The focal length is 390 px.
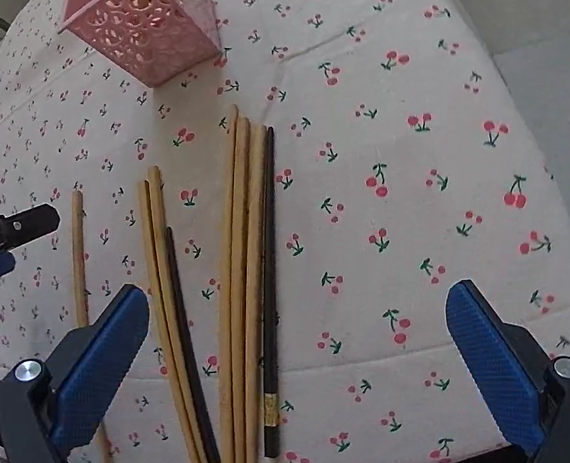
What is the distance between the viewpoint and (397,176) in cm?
20.3

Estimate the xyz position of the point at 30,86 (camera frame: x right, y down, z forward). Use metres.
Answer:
(-0.311, -0.163, 0.374)

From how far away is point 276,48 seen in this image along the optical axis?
0.245 metres

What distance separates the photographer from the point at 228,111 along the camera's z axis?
252 millimetres

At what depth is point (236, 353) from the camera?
0.215 metres

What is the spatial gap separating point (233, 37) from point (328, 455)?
0.940 ft

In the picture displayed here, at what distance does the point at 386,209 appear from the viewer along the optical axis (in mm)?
202

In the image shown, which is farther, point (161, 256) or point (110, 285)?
point (110, 285)

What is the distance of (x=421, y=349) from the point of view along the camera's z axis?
0.184 metres

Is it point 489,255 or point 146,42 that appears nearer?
point 489,255

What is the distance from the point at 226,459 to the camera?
0.676ft

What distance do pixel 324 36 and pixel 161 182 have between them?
150mm

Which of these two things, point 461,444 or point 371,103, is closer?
point 461,444

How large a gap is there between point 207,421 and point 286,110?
20.1 cm

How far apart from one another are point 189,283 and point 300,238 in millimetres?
78

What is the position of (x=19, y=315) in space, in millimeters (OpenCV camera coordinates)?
(-258, 91, 311)

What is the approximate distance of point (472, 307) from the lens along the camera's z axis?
98 millimetres

